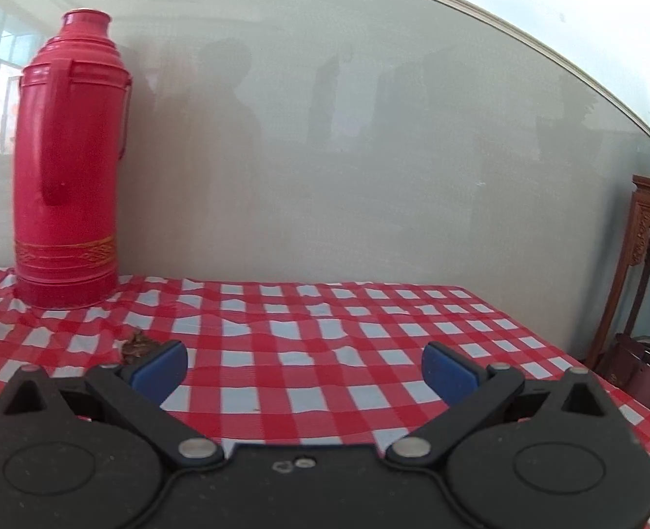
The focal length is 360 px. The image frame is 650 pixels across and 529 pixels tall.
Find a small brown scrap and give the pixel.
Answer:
(136, 349)

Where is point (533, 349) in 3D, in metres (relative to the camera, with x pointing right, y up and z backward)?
(0.278, -0.113, -0.418)

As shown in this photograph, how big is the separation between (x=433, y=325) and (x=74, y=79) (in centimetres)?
52.3

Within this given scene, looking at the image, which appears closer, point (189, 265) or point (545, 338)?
point (189, 265)

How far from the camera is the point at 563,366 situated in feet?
1.224

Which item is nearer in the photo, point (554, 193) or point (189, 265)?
point (189, 265)

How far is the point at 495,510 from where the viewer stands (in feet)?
0.130

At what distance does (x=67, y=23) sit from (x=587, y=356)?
4.125ft

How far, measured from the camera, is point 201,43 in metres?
0.433

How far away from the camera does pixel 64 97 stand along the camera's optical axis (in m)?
0.265

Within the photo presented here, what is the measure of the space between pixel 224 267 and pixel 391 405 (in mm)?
344

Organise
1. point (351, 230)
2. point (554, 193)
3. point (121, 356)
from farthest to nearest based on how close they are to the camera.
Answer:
1. point (554, 193)
2. point (351, 230)
3. point (121, 356)

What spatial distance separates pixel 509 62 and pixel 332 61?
1.262 feet

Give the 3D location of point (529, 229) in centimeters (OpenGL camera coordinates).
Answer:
(44.7, 7.4, -70.0)

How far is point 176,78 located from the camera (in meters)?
0.439

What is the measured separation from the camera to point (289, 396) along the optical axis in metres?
0.287

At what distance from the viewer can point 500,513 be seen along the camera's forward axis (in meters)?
0.039

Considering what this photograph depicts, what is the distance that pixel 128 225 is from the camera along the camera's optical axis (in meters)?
0.478
